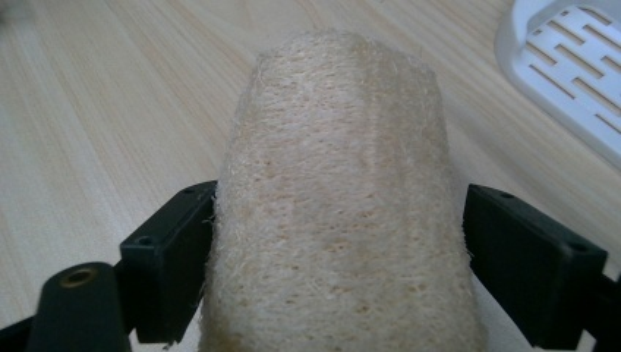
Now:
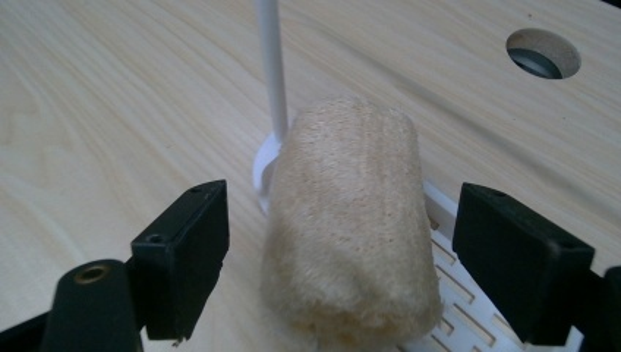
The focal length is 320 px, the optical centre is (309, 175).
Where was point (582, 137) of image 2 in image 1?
out of view
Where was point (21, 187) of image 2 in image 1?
[223, 26]
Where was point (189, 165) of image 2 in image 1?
[409, 22]
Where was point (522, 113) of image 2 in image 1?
out of view
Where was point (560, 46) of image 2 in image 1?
out of view
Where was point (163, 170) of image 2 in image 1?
[378, 25]
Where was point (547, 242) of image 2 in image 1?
on the gripper
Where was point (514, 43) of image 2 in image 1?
out of view
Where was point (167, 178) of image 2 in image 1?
[385, 33]
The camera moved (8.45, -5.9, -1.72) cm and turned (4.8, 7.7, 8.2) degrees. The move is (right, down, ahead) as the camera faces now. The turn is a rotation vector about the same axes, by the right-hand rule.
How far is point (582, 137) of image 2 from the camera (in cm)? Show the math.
In image 1: out of view, so can't triangulate
Estimated depth ≈ 19.0 cm
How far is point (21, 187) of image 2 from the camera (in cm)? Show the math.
In image 1: (223, 26)
Lens distortion: small
With the camera's turn undone = (223, 26) rotated by (-4.8, -7.7, -8.2) degrees = (160, 68)
Parallax in x = 160 - 21 = 139 px
Pixels from centre = 160 - 309 = -149 px
Depth = (focal length · move right - pixels from centre · move ahead) / parallax = (320 · 8.45 - (-149) · (-1.72)) / 139 = (2704 - 256.28) / 139 = 2447.72 / 139 = 17.6 cm
